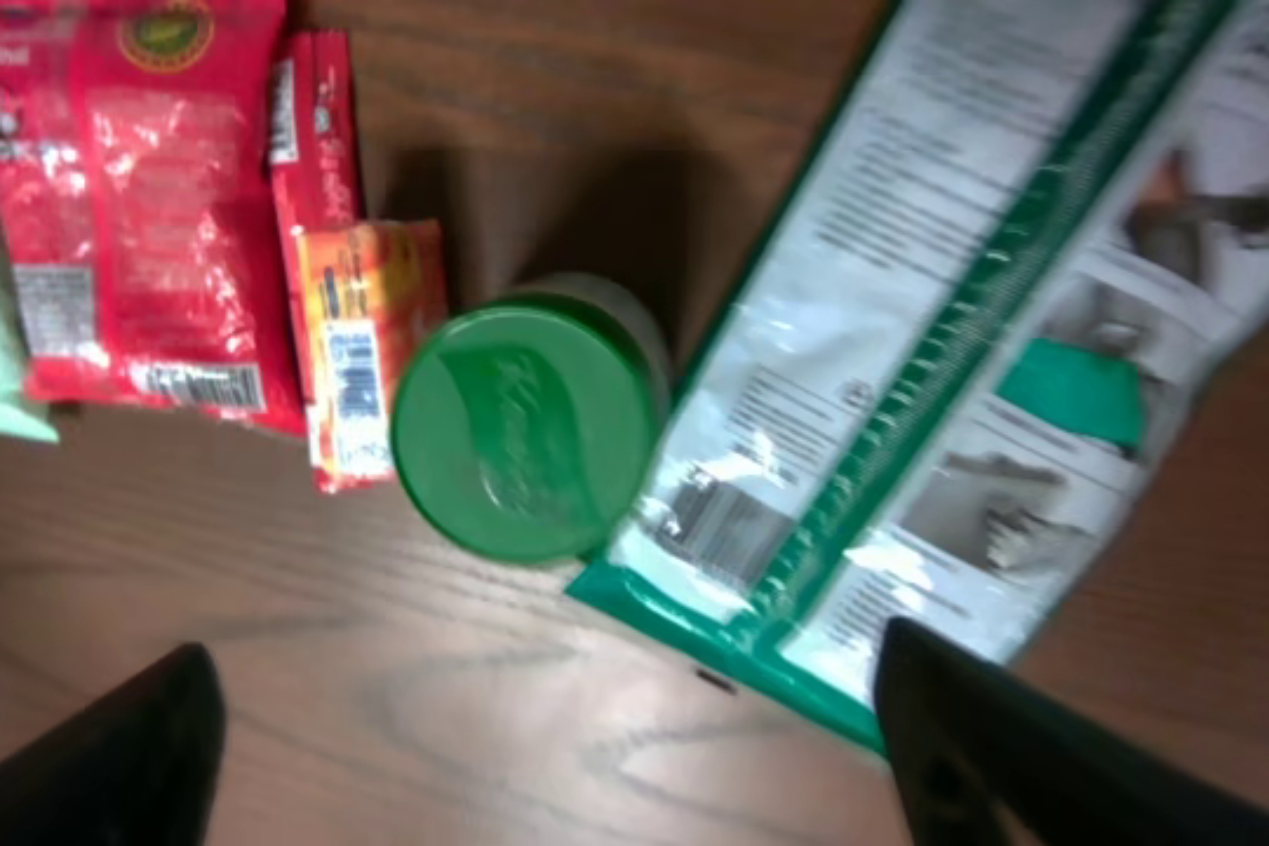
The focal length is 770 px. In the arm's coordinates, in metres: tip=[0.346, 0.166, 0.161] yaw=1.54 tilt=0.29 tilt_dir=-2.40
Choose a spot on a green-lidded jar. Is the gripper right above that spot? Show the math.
Green-lidded jar: at (532, 398)
Where the gripper would land: (608, 488)
Error right in the image ~ -0.018 m
Error up in the image ~ 0.020 m
Image right, in the arm's axes = (cos(yaw), sin(yaw)) = (cos(1.54), sin(1.54)) = (0.031, 1.000)
Image up, in the arm's axes = (-sin(yaw), cos(yaw)) = (-1.000, 0.031)
Move = error right * image right + error up * image up = -0.018 * (0.031, 1.000) + 0.020 * (-1.000, 0.031) = (-0.021, -0.017) m
New position = tip + move = (0.346, 0.166) + (-0.021, -0.017) = (0.325, 0.149) m
Length of the move = sqrt((-0.021)**2 + (-0.017)**2) = 0.027 m
Lined up (within 0.02 m)? 0.027 >= 0.02, so no
